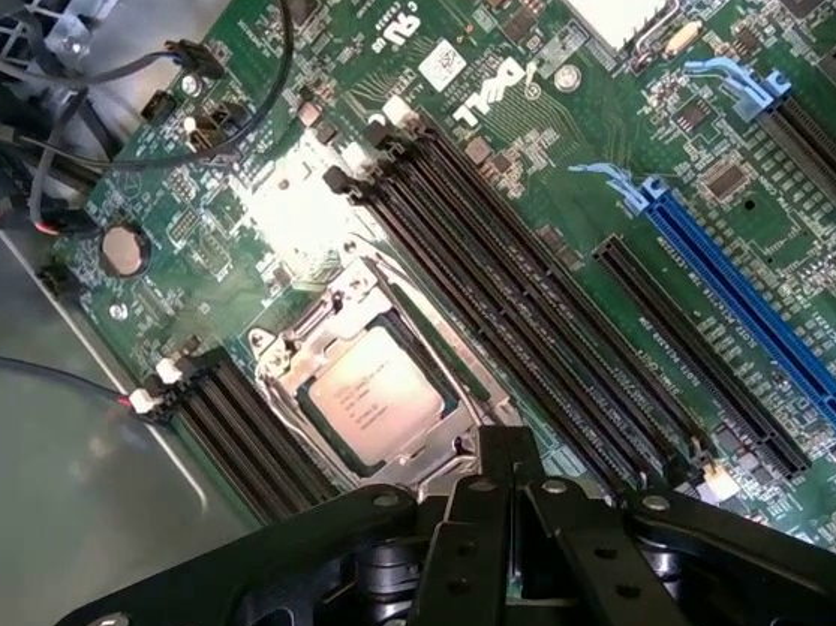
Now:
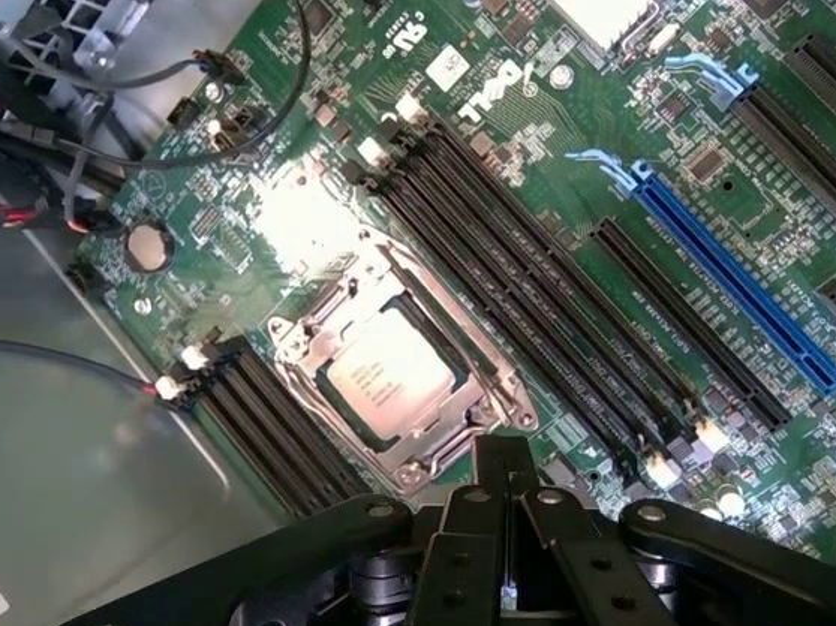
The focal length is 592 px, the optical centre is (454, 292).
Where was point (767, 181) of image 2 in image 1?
[795, 202]
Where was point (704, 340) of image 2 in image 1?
[716, 374]
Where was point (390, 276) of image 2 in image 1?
[376, 291]
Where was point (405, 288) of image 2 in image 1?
[392, 305]
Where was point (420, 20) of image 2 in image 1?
[413, 11]
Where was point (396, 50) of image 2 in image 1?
[386, 43]
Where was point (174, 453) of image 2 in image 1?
[149, 469]
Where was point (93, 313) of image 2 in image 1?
[67, 318]
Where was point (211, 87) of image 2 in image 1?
[188, 80]
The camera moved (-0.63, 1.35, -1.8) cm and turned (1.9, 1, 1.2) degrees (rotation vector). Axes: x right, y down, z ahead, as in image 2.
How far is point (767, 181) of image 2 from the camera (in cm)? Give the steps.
Match in image 1: (795, 202)
Lens distortion: small
With the camera's turn undone = (795, 202) rotated by (-1.9, -1, -1.2) degrees = (778, 216)
Disparity in y = 216 - 181 = 35 px
Pixels from centre = 216 - 292 = -76 px
Depth = (focal length * move down - pixels from centre * move ahead) / disparity = (592 * 1.35 - (-76) * (-1.8)) / 35 = (799.2 - 136.8) / 35 = 662.4 / 35 = 18.9 cm
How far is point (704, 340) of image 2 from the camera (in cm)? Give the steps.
Match in image 1: (716, 374)
Lens distortion: small
With the camera's turn undone = (716, 374) rotated by (-1.9, -1, -1.2) degrees = (707, 388)
Disparity in y = 388 - 340 = 48 px
Pixels from centre = 388 - 292 = 96 px
Depth = (focal length * move down - pixels from centre * move ahead) / disparity = (592 * 1.35 - 96 * (-1.8)) / 48 = (799.2 - (-172.8)) / 48 = 972 / 48 = 20.2 cm
